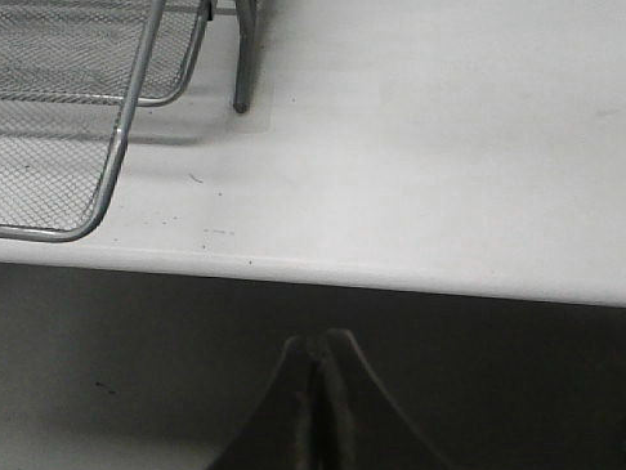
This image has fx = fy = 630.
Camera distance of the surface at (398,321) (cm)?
around 110.0 cm

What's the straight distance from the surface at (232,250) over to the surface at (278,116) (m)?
around 0.103 m

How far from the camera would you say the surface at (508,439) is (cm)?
around 101.9 cm

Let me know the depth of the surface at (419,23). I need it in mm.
around 460 mm

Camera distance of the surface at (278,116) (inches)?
around 17.2 in

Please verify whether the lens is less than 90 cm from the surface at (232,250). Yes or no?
yes

